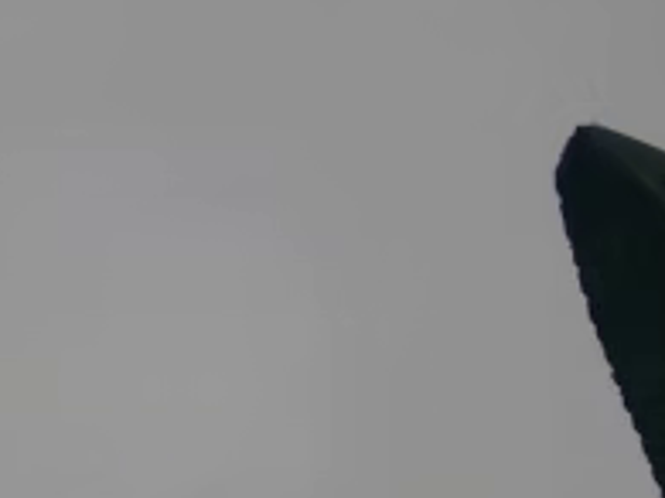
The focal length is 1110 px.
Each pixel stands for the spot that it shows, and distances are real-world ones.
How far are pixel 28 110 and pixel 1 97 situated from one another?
10 mm

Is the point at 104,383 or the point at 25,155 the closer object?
the point at 104,383

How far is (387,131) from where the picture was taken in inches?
14.52

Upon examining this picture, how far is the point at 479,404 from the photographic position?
0.985 feet

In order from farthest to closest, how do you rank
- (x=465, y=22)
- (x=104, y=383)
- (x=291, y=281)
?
(x=465, y=22) > (x=291, y=281) > (x=104, y=383)

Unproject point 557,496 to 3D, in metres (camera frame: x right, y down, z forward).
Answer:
(0.051, 0.059, 0.288)

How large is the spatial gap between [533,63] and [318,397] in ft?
0.59

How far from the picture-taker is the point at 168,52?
37.0 cm

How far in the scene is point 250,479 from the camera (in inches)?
10.44

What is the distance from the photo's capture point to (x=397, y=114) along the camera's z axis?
0.38 meters

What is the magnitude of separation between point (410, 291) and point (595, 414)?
0.181 ft

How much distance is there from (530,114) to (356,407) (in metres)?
0.15

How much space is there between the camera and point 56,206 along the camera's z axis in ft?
1.01

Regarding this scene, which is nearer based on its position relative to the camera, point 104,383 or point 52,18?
point 104,383

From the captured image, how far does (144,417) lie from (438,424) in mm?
74

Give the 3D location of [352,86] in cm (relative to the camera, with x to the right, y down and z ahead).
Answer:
(0.5, -5.4, 38.2)

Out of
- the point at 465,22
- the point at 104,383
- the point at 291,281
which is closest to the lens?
the point at 104,383

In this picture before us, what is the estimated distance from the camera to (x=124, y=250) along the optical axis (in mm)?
303

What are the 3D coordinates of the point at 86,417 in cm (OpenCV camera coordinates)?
(-5.9, 4.1, 26.2)

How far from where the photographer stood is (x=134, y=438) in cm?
26.3

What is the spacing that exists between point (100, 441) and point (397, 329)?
9.0 cm

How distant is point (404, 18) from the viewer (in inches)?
16.44
